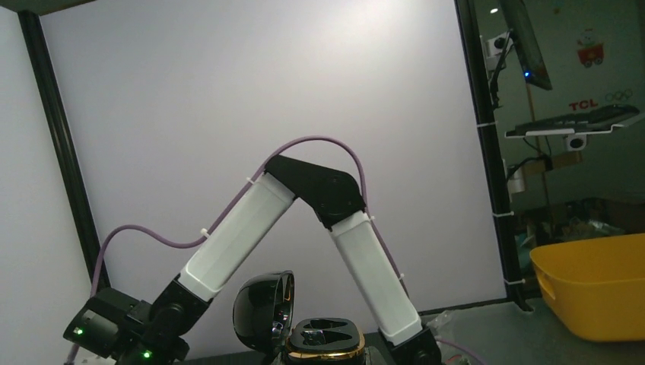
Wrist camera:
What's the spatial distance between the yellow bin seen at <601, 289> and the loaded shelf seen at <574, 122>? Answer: 289 mm.
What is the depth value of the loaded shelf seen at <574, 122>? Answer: 592 mm.
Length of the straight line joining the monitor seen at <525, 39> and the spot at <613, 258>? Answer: 496 mm.
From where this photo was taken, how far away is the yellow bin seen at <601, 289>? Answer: 533 mm.
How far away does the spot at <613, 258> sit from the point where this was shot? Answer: 688 mm.
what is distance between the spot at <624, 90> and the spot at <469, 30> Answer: 2321 mm.
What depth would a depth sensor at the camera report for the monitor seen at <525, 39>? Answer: 571 mm.
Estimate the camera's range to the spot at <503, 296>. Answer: 774 mm.
